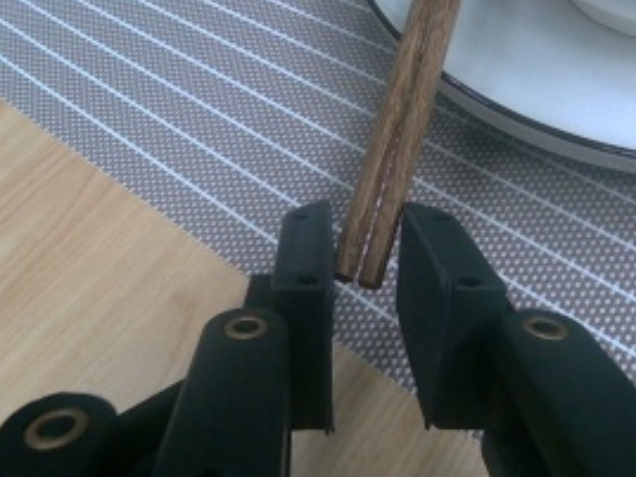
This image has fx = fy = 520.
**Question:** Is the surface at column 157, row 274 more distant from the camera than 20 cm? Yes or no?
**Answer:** no

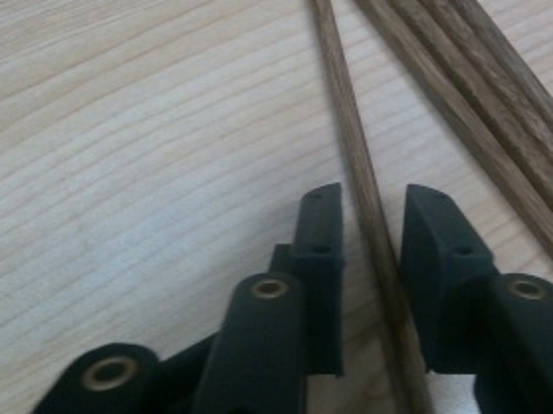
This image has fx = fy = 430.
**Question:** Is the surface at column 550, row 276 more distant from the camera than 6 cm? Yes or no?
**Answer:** yes

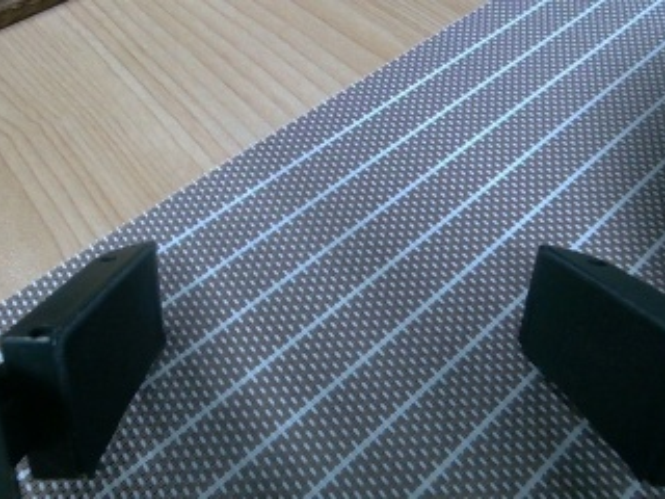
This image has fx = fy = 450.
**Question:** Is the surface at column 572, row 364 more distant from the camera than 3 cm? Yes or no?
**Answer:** yes

